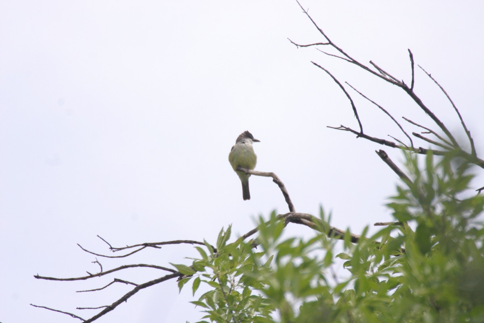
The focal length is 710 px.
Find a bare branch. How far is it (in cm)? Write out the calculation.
Position in the image: (108, 272)
Edges: (34, 276), (176, 271)
Apparent size = √((176 - 34)² + (276 - 271)²) = 142 px
Actual size ≈ 33.7 cm
Distance = focal length × actual size / apparent size = 710 × 33.7 / 142 = 168.5 cm
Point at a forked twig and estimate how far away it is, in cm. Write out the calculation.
Position in the image: (345, 93)
Edges: (311, 61), (362, 133)
Apparent size = √((362 - 311)² + (133 - 61)²) = 88 px
Actual size ≈ 19.0 cm
Distance = focal length × actual size / apparent size = 710 × 19.0 / 88 = 153.3 cm
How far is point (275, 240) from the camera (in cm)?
112.1
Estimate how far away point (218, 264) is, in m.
1.377
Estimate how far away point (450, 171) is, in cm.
111.3
